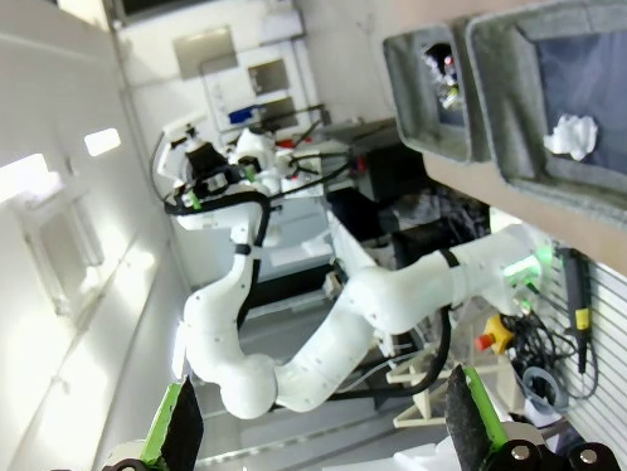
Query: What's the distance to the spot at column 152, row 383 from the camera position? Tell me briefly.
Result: The spot at column 152, row 383 sits 3.55 m from the camera.
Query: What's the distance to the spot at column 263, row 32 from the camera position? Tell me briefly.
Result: The spot at column 263, row 32 sits 5.37 m from the camera.
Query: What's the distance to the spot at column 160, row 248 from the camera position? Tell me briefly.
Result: The spot at column 160, row 248 sits 5.04 m from the camera.
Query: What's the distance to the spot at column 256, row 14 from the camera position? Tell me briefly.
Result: The spot at column 256, row 14 sits 5.31 m from the camera.
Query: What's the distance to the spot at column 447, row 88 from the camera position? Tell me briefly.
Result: The spot at column 447, row 88 sits 0.74 m from the camera.
